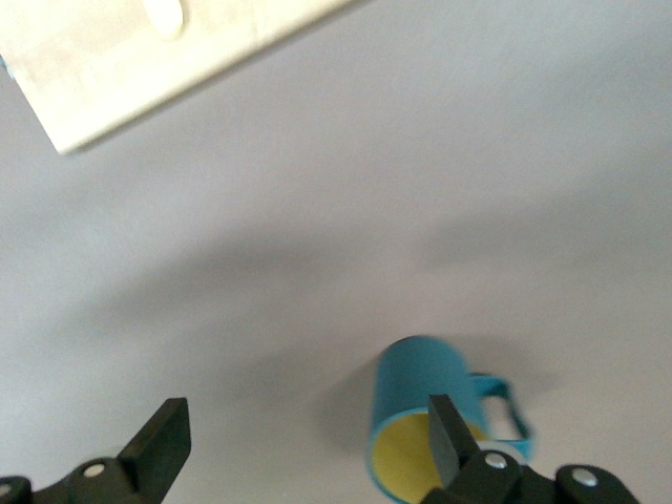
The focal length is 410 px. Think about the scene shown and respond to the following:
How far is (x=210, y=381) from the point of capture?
37.8cm

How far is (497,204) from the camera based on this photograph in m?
0.306

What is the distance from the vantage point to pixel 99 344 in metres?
0.384

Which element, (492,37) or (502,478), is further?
(492,37)

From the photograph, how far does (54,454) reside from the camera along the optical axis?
17.17 inches

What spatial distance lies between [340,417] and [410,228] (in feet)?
0.609

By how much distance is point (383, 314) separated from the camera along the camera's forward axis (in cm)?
33.8

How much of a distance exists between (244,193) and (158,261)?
0.101 metres

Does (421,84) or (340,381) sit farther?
(340,381)

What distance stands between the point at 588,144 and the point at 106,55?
34.1 centimetres

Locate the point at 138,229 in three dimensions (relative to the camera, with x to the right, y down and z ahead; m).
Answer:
(-0.170, -0.021, 0.343)

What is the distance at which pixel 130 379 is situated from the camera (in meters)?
0.391

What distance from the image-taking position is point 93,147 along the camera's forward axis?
326mm

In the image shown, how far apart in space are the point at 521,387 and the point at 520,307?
0.075 metres

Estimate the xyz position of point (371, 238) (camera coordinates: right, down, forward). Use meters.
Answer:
(0.026, -0.012, 0.321)

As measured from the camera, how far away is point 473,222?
12.29 inches

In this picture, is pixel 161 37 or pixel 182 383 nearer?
pixel 161 37

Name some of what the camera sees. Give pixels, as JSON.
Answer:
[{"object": "cup", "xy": [425, 415]}]
